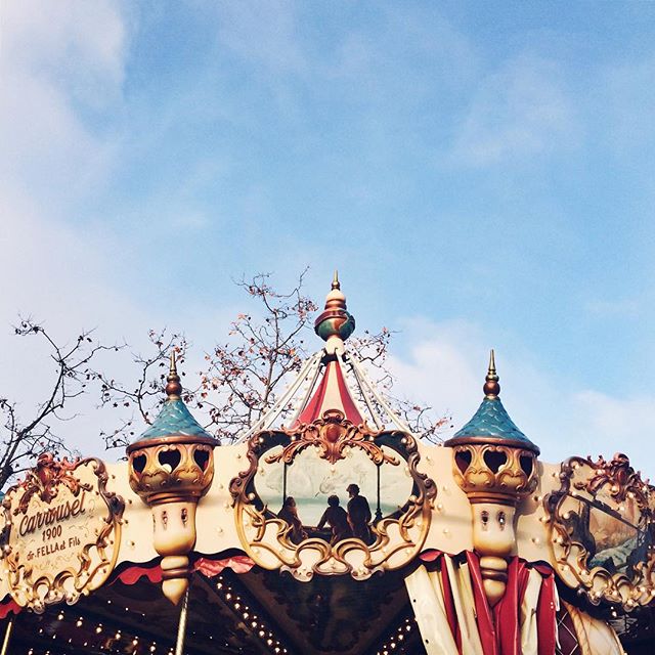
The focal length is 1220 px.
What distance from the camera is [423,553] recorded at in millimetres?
8977

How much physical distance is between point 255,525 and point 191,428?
2.93 feet

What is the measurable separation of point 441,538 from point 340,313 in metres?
2.86

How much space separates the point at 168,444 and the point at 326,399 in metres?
2.27

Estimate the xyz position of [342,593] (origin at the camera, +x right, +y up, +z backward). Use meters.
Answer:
(0.13, -2.34, -10.70)

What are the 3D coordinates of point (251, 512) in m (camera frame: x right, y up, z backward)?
(-0.56, -1.36, -8.95)

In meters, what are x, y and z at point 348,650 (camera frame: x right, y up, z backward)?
(0.20, -3.04, -11.45)

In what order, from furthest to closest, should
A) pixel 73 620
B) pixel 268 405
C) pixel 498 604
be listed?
1. pixel 268 405
2. pixel 73 620
3. pixel 498 604

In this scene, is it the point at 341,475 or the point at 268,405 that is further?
the point at 268,405

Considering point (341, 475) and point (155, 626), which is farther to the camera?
point (155, 626)

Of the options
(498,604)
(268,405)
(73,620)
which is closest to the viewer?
(498,604)

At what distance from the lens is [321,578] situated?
34.2 feet

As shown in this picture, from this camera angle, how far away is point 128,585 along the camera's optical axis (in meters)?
10.5

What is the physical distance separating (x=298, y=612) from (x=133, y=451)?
2789mm

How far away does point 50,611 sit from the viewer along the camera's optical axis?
10.7 metres

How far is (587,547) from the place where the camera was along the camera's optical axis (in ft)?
30.7

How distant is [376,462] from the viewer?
899 centimetres

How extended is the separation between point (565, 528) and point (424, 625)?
1.36m

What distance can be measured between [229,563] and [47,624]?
3.02 m

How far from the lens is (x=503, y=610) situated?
8.91m

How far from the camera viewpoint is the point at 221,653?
11867mm

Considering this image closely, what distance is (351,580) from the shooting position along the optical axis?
10.4m

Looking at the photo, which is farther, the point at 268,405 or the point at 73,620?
the point at 268,405
